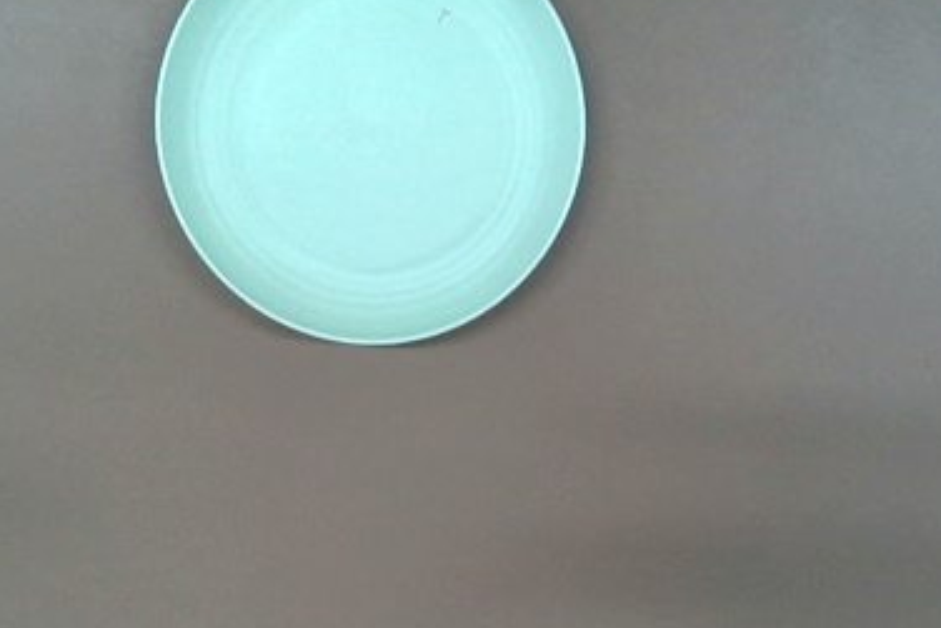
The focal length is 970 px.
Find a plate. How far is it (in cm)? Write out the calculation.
Position in the image: (374, 118)
Edges: (156, 122), (584, 122)
Apparent size = 584 − 156 = 428 px
Physical size ≈ 22.9 cm
Depth = focal length × physical size ÷ apparent size = 970 × 22.9 ÷ 428 = 51.9 cm
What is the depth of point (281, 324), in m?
0.56
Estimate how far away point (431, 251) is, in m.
0.54
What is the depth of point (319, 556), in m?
0.59
